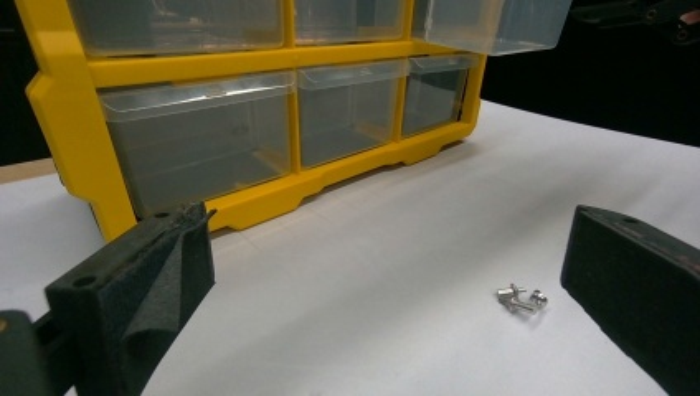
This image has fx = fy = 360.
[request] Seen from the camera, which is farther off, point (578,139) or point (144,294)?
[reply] Point (578,139)
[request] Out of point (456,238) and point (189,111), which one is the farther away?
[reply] Point (456,238)
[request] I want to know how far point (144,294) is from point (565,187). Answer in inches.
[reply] ~14.7 inches
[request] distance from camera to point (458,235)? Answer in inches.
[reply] ~10.5 inches
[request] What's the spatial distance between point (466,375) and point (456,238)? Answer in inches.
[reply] ~4.5 inches
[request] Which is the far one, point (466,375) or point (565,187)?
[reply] Point (565,187)
